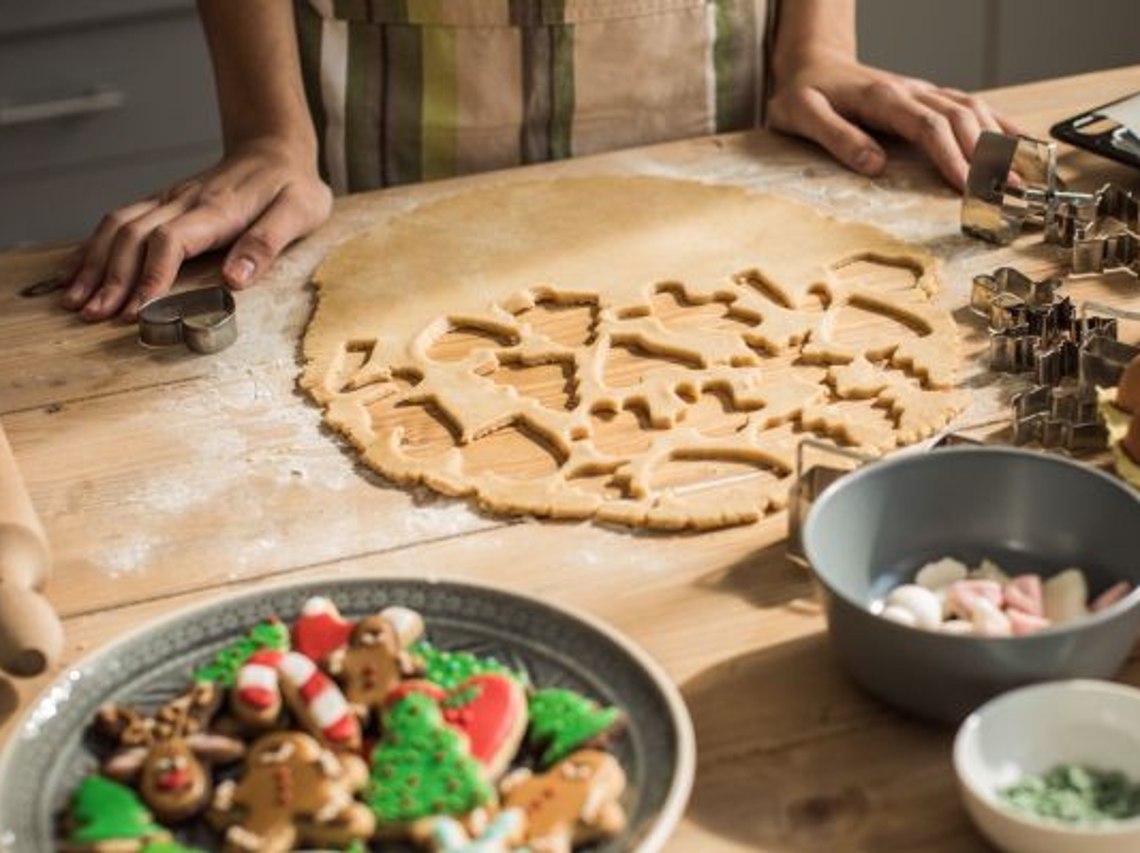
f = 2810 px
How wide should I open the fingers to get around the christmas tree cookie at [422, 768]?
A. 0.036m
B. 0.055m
B. 0.055m
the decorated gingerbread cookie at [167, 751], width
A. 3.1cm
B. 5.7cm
B. 5.7cm
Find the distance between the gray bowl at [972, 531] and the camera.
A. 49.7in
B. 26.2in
A. 49.7in
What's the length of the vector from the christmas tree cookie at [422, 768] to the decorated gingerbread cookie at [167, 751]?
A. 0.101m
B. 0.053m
A. 0.101m
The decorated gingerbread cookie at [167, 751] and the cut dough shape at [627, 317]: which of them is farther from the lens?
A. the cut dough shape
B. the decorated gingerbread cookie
A. the cut dough shape
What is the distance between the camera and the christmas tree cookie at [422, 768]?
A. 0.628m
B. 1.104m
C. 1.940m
B. 1.104m
